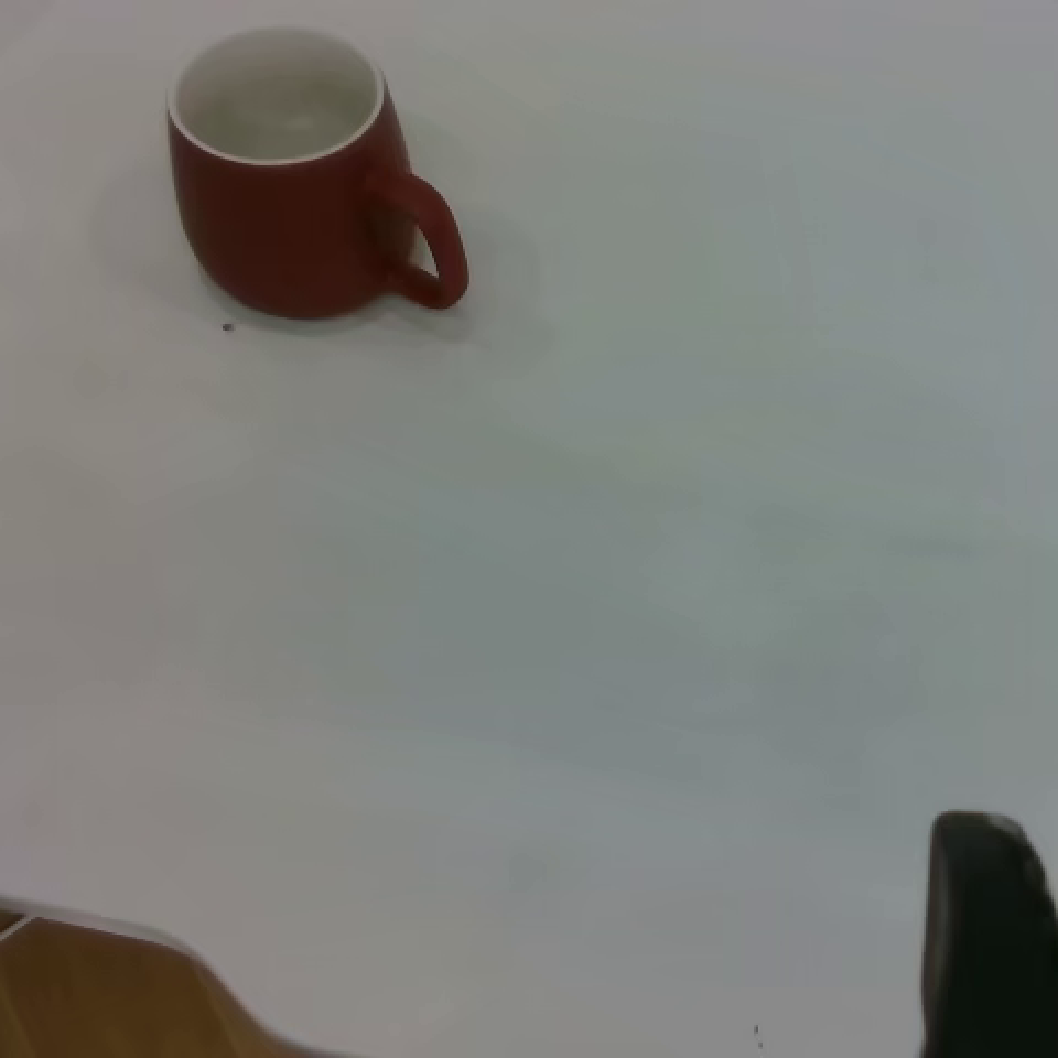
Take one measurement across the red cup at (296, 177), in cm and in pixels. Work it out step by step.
Actual size ≈ 9.2 cm
Edge pixels: (178, 197), (408, 159)
Apparent size = √((408 - 178)² + (197 - 159)²) = 233 px
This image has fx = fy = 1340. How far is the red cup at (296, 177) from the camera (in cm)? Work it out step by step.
Depth = focal length · actual size / apparent size = 1340 · 9.2 / 233 = 52.9 cm
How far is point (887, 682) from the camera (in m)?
0.520
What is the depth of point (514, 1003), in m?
0.448
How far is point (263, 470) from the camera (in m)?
0.544
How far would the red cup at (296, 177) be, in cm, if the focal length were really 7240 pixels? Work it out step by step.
Depth = focal length · actual size / apparent size = 7240 · 9.2 / 233 = 285.9 cm
